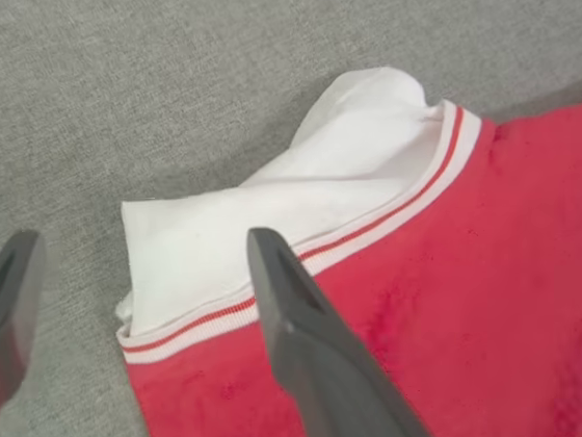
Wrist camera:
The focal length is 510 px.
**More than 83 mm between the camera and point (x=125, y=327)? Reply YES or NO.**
YES

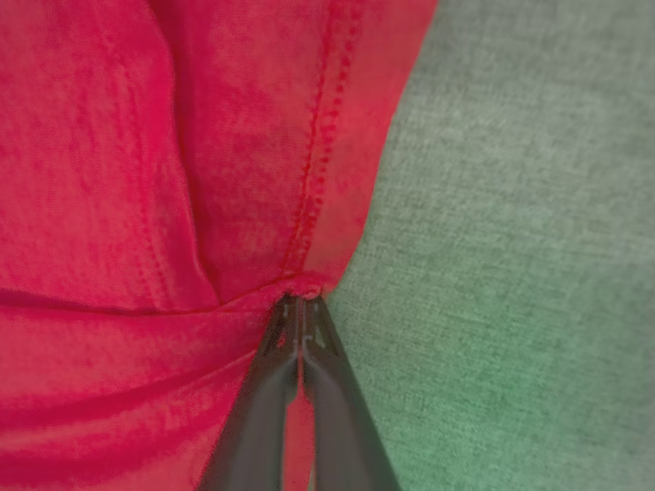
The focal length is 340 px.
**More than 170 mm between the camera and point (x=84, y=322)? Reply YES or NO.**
NO

